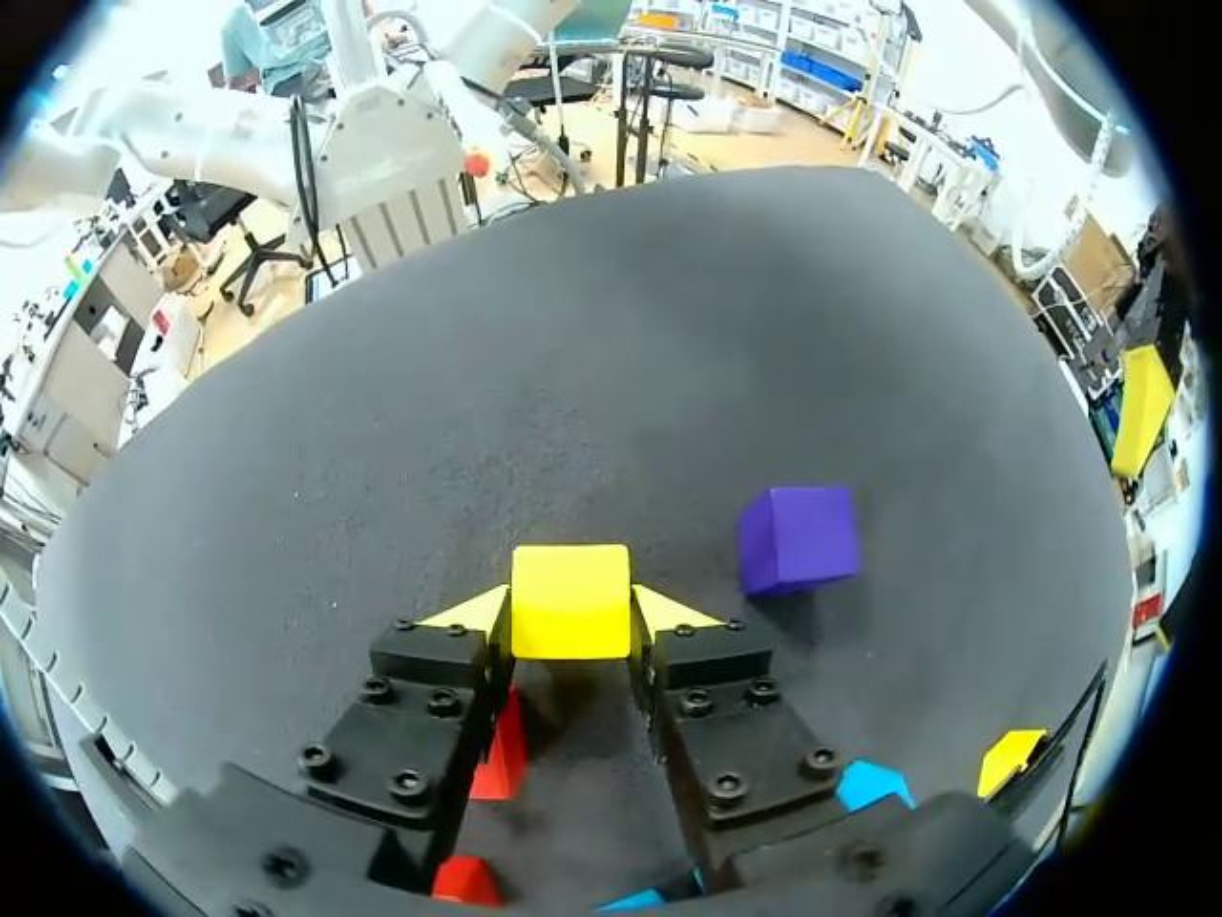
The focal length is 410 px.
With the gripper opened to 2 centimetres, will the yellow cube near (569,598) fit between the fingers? no
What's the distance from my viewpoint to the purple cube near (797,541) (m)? 0.10
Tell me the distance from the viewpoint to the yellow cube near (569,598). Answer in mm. 95
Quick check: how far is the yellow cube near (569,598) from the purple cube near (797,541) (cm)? 7
